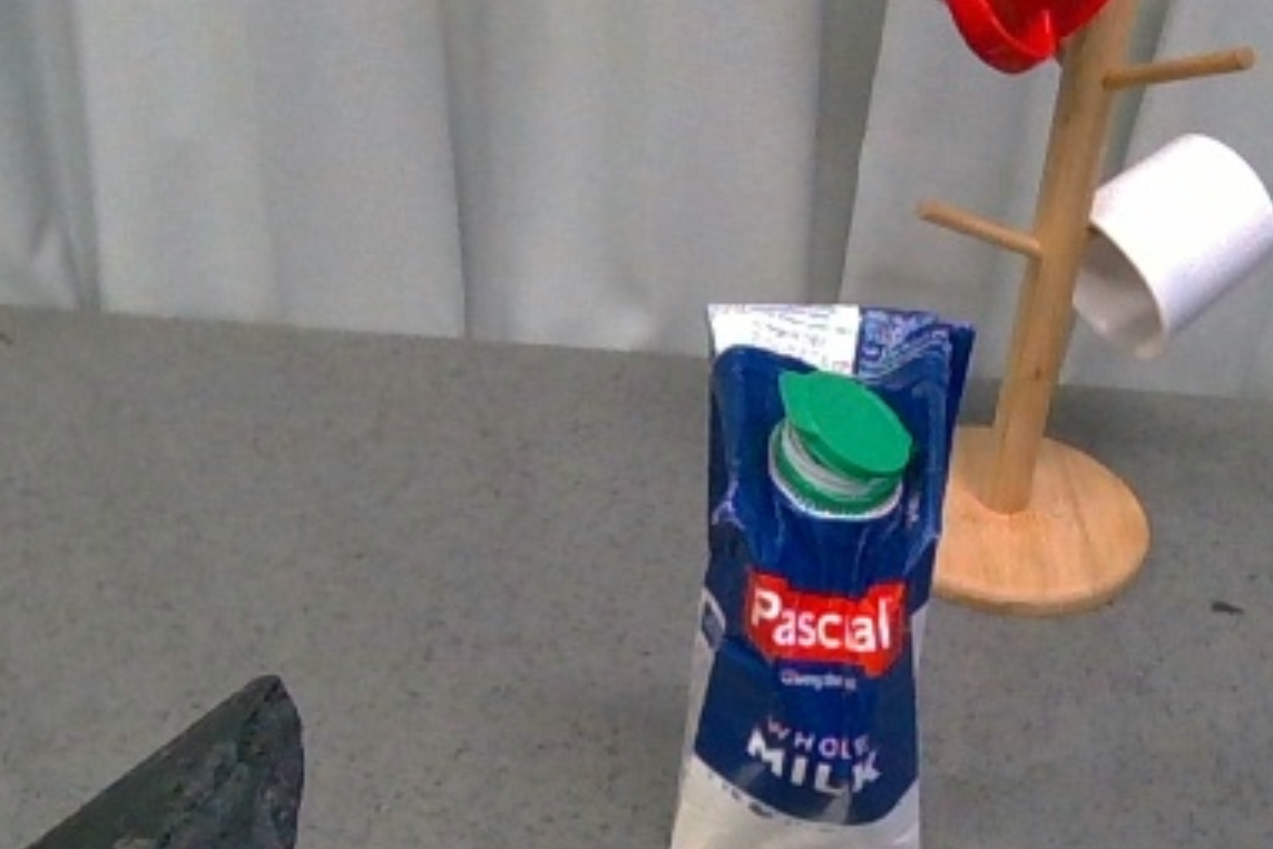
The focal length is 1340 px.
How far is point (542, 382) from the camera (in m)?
0.692
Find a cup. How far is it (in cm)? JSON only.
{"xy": [1181, 228], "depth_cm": 51.8}
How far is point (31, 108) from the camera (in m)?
0.688
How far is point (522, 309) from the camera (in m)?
0.725
